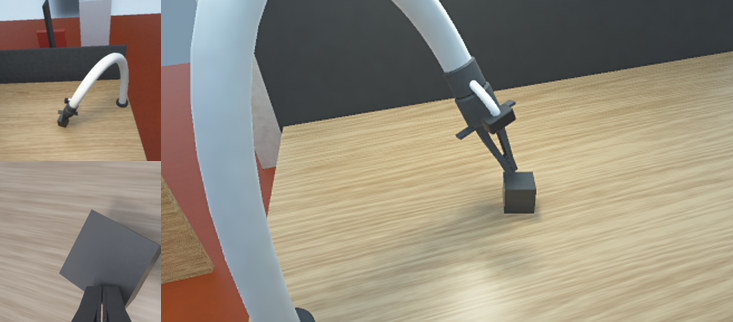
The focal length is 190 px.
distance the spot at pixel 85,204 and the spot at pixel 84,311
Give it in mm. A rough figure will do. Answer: 141 millimeters
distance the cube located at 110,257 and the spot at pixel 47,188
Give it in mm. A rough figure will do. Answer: 144 millimeters
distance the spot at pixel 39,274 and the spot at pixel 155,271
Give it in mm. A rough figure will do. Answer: 138 millimeters
